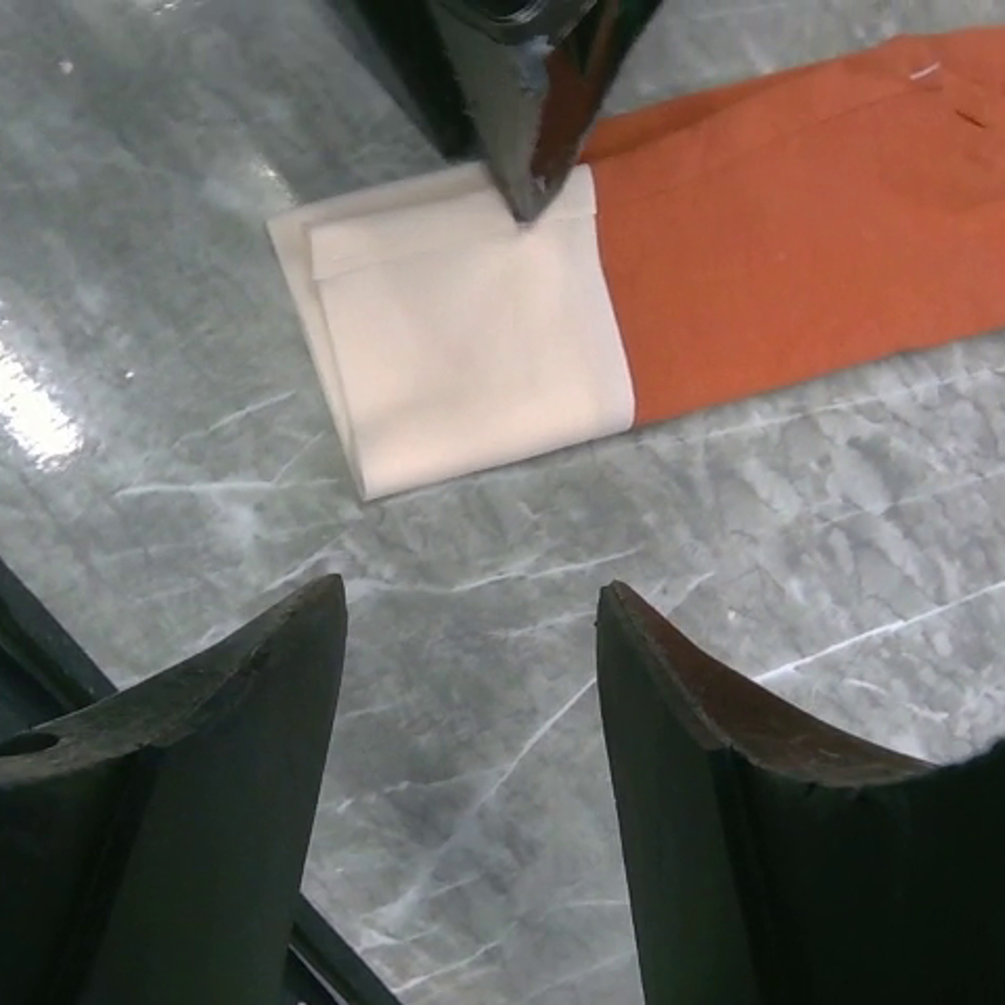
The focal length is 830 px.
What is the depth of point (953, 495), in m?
0.269
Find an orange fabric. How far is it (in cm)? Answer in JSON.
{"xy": [924, 189], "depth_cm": 24.0}
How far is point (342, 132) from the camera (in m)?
0.204
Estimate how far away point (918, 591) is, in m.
0.270
